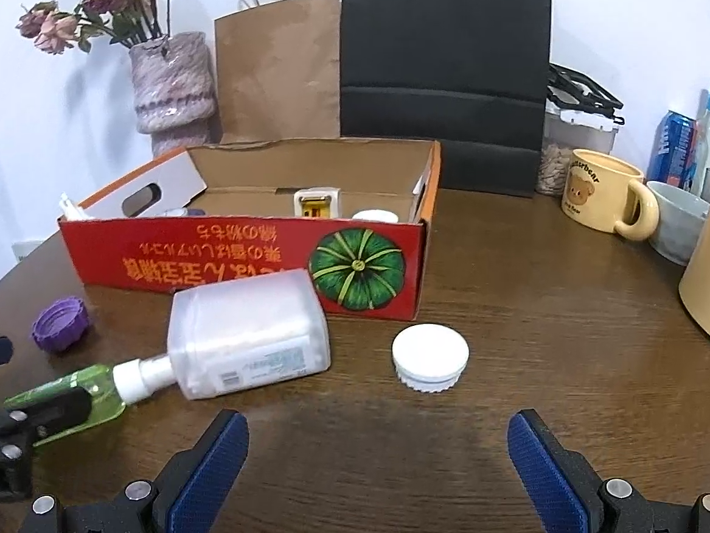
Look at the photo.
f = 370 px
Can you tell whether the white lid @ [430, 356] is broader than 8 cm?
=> no
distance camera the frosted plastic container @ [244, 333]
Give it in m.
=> Around 0.176 m.
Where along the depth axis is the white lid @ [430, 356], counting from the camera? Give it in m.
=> 0.194 m, roughly.
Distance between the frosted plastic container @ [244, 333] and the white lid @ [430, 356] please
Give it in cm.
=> It comes to 9.6 cm.
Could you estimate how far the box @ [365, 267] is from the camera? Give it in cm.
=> The depth is 21.9 cm.
